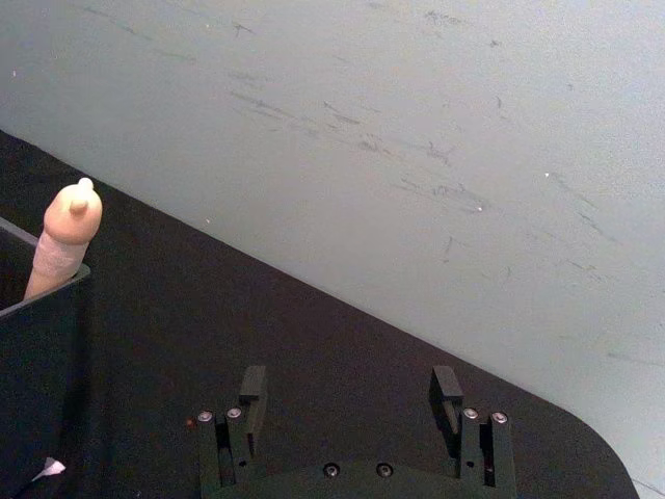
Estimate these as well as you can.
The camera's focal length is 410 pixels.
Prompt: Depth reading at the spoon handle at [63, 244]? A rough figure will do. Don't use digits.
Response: one hundred forty-five millimetres

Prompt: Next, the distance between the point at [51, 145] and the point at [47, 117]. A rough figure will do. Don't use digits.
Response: thirty-two millimetres

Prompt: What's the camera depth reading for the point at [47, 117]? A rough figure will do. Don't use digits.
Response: four hundred ninety-three millimetres

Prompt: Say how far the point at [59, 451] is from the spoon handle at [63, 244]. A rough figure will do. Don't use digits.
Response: one hundred seventy-seven millimetres

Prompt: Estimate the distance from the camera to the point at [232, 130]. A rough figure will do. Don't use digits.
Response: four hundred thirty-one millimetres

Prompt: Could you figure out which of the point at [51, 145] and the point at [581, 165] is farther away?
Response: the point at [51, 145]

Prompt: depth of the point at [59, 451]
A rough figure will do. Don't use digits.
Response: two hundred forty-eight millimetres

